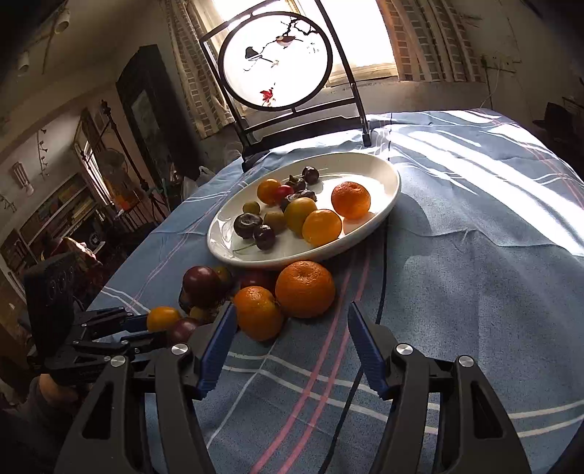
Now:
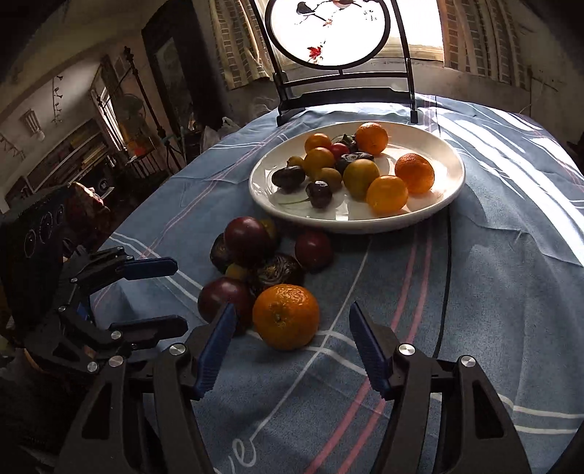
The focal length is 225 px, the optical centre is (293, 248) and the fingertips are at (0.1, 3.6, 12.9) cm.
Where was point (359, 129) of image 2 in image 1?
[304, 169]
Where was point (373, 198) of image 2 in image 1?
[308, 233]
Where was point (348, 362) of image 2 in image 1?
[284, 381]
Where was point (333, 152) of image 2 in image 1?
[277, 195]
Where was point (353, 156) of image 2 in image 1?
[295, 196]
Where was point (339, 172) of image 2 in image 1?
[283, 213]
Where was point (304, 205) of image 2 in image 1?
[253, 248]
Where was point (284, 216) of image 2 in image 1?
[232, 262]
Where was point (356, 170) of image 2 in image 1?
[294, 209]
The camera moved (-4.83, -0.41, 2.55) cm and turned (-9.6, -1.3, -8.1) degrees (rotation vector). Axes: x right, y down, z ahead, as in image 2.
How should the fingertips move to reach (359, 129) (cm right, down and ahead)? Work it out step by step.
Match in image 1: (304, 169)
Lens distortion: too large to triangulate
Estimated depth: about 25.2 cm
Right of the camera: about 8.5 cm
Down from the camera: about -15.3 cm
Offset = (right, down, depth) - fingertips = (8.5, -15.3, 25.2) - (0.1, 3.6, 12.9) = (8.4, -18.9, 12.3) cm
Between the fingers? no
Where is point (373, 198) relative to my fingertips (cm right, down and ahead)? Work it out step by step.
Match in image 1: (308, 233)
Lens distortion: too large to triangulate
Estimated depth: about 18.8 cm
Right of the camera: about 7.1 cm
Down from the camera: about -4.5 cm
Offset = (right, down, depth) - fingertips = (7.1, -4.5, 18.8) - (0.1, 3.6, 12.9) = (7.0, -8.1, 5.9) cm
Between the fingers? no
